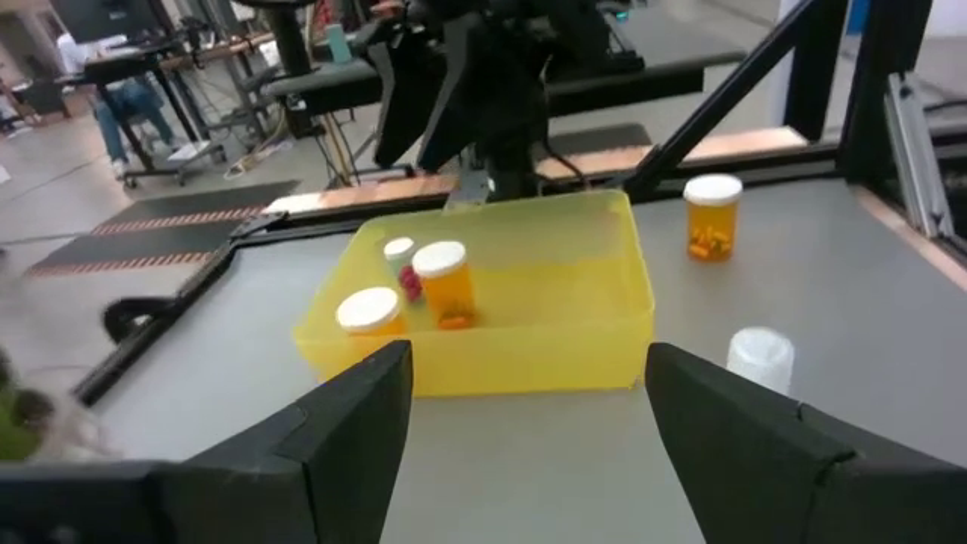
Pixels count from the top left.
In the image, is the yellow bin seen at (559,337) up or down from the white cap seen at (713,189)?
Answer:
down
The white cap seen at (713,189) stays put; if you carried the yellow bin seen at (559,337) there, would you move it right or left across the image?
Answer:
right
